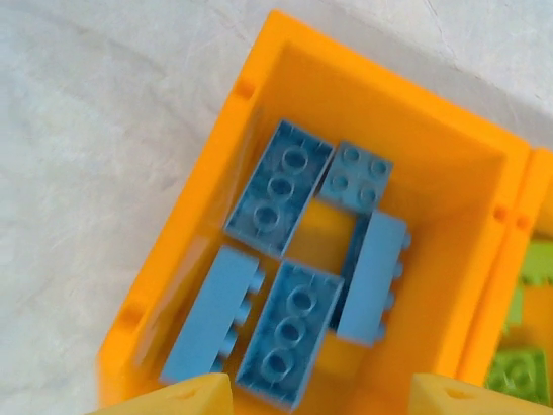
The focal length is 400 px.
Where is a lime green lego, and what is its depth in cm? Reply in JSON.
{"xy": [551, 262], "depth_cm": 21.2}
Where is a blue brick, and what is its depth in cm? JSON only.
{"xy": [284, 181], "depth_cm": 19.7}
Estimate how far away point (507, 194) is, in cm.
16.1
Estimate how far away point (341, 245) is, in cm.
22.4
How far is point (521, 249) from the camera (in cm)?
15.9
